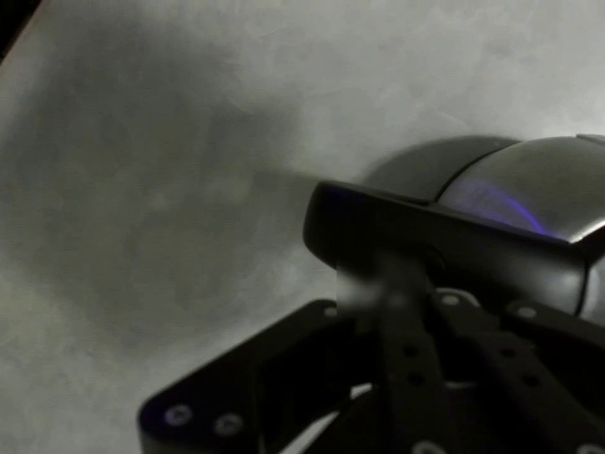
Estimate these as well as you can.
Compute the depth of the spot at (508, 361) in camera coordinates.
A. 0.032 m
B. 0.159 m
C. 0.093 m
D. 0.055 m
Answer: C
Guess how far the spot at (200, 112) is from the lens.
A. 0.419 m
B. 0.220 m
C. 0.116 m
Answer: A
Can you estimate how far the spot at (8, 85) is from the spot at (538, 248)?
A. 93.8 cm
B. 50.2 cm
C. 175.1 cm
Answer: B
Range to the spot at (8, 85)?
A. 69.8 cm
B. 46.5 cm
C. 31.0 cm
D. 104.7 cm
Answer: B
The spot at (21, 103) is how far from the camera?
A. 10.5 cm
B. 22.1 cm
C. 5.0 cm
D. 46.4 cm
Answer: D
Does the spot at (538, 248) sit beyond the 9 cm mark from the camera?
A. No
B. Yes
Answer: B
